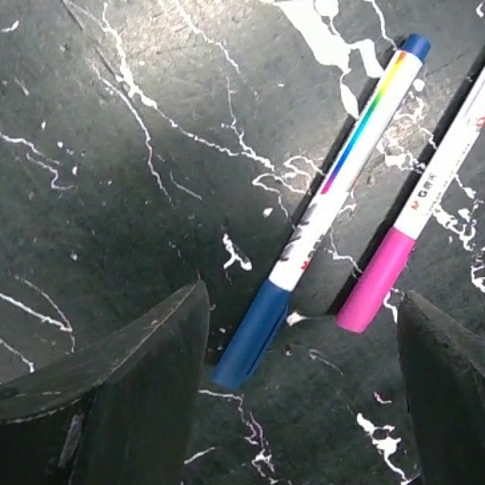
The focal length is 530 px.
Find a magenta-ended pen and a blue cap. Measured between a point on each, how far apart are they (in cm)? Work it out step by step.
Magenta-ended pen: at (379, 276), depth ≈ 19.3 cm
Blue cap: at (264, 319), depth ≈ 18.7 cm
Difference across the image ≈ 4.4 cm
Depth difference = 19.3 - 18.7 = 0.6 cm
Straight-line distance = √(difference across the image² + depth difference²) = √(4.4² + 0.6²) = 4.4 cm
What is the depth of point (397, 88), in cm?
17.9
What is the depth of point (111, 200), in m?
0.175
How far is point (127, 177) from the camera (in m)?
0.175
